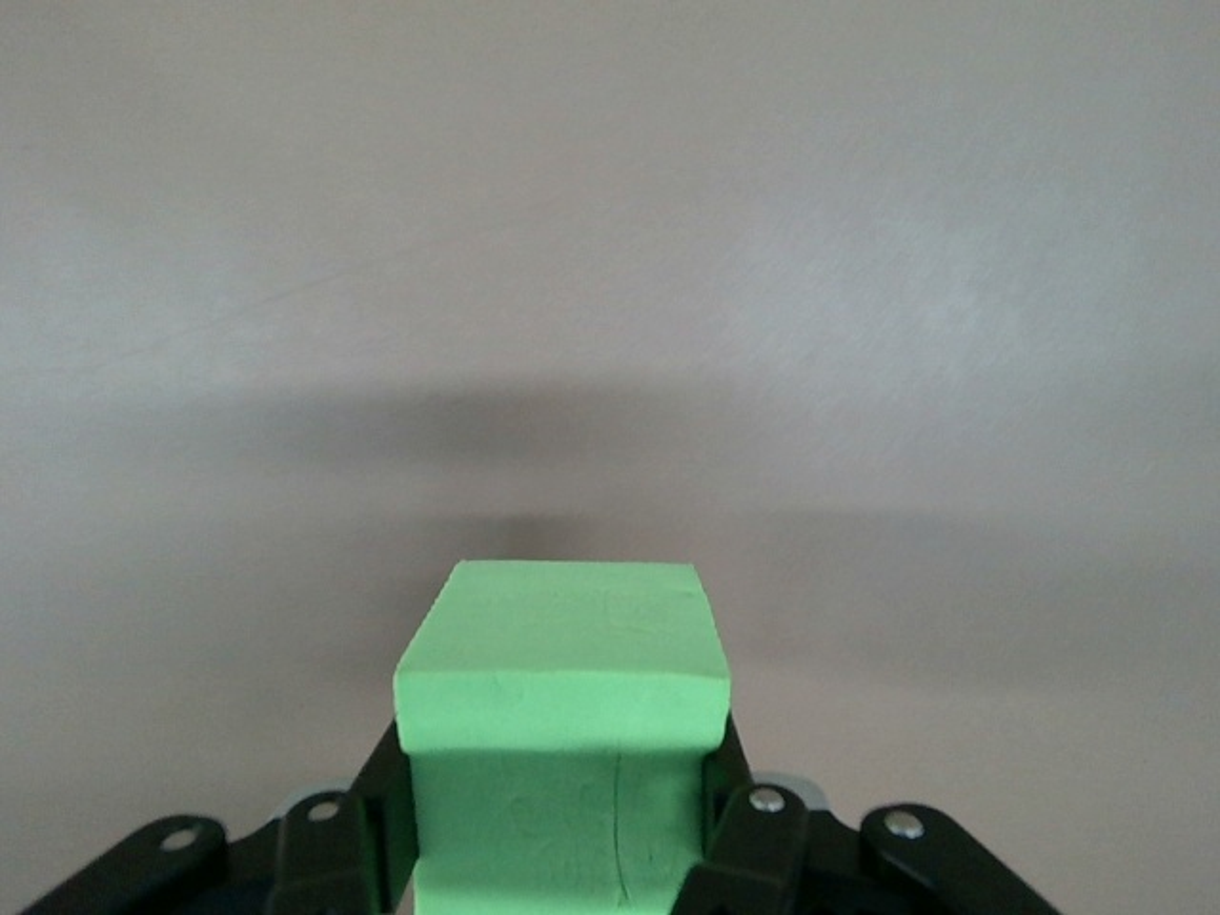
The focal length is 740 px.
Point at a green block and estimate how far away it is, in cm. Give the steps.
Location: (561, 687)
Endpoints: (401, 738), (721, 738)
Apparent span = 721 - 401 = 320 px
True span ≈ 5.8 cm
Distance from the camera = focal length · true span / apparent span = 740 · 5.8 / 320 = 13.4 cm
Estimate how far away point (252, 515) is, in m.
0.30
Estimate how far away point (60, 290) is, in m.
0.29
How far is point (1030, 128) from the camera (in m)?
0.25
